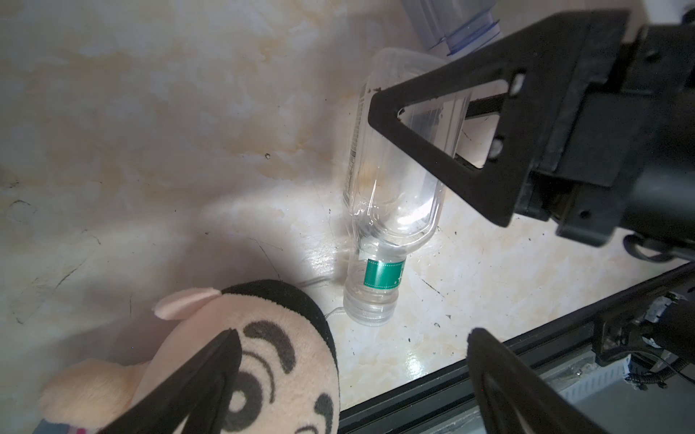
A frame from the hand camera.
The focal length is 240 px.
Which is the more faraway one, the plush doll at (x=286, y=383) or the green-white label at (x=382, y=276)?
the green-white label

